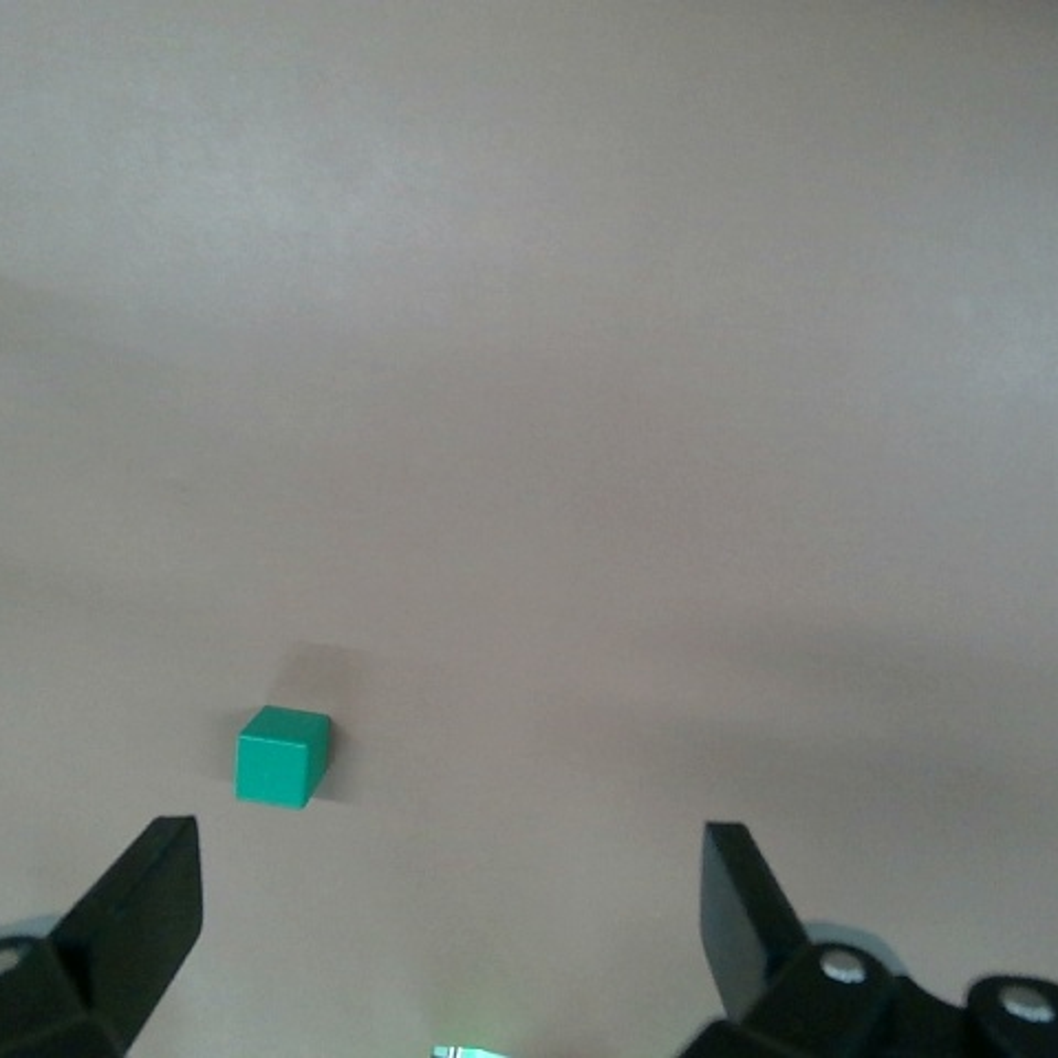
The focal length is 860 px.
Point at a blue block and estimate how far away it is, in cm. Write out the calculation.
Position in the image: (283, 748)
Edges: (273, 802), (288, 711)
Size in pixels = sqrt((288 - 273)**2 + (802 - 711)**2) = 92 px
Actual size ~ 6.2 cm
Distance from the camera = focal length * actual size / size in pixels = 860 * 6.2 / 92 = 58.0 cm
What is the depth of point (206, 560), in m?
0.597
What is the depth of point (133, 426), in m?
0.581
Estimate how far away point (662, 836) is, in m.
0.614
